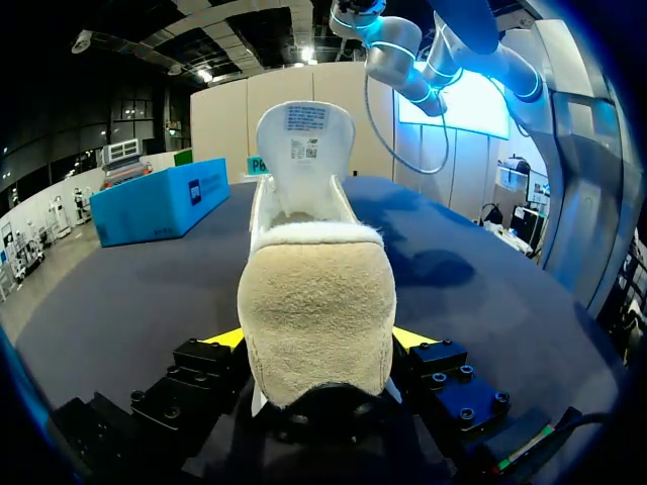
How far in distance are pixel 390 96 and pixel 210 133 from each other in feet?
6.891

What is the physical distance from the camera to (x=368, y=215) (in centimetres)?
44.0

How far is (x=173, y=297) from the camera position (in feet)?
0.663

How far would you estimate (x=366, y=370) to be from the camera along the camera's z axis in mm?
70

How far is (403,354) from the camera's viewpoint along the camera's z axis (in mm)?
84

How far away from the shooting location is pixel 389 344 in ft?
0.255

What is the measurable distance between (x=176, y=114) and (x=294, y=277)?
24.450 feet

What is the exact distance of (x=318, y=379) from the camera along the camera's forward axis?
0.220 feet

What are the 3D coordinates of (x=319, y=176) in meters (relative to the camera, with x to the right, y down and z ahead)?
(-0.001, -0.060, 0.174)

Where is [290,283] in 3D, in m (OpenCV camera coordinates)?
(-0.010, 0.012, 0.068)

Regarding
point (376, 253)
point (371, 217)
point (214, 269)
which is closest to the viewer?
point (376, 253)

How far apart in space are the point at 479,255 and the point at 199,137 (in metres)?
2.926

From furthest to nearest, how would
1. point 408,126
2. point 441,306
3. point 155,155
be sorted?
point 155,155 → point 408,126 → point 441,306

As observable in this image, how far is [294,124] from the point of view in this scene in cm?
14.4

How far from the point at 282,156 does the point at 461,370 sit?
7.05 inches

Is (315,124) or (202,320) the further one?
(202,320)

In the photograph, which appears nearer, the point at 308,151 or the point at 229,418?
the point at 229,418

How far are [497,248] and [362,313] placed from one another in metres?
0.382

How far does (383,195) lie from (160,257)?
1.961 feet

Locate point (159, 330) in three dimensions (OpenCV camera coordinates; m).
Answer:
(-0.161, 0.082, 0.154)

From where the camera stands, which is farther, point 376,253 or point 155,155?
point 155,155

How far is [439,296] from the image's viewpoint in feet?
0.659

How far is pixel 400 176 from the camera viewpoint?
6.690 ft
